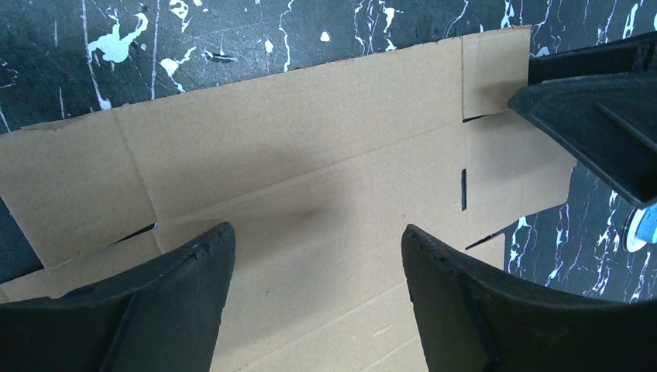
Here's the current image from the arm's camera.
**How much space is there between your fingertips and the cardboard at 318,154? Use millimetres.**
Right now, the cardboard at 318,154 is 36 millimeters from the gripper tips.

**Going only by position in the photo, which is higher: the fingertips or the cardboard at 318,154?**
The cardboard at 318,154 is higher in the photo.

